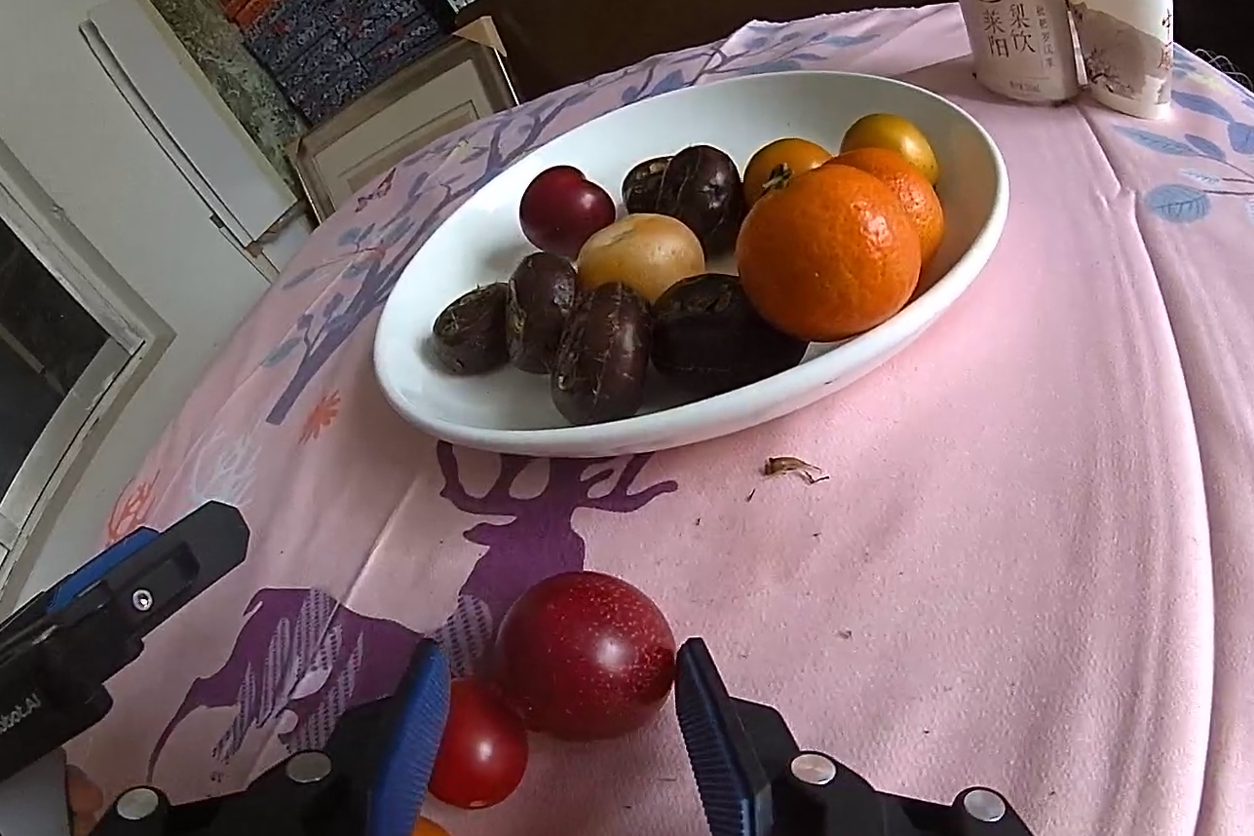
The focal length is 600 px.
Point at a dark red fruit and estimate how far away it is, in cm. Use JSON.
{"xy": [585, 649], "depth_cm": 11.4}
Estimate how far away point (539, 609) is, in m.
0.12
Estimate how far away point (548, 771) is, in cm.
13.4
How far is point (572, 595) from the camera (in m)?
0.12
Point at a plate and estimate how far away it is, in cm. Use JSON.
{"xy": [503, 412], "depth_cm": 20.0}
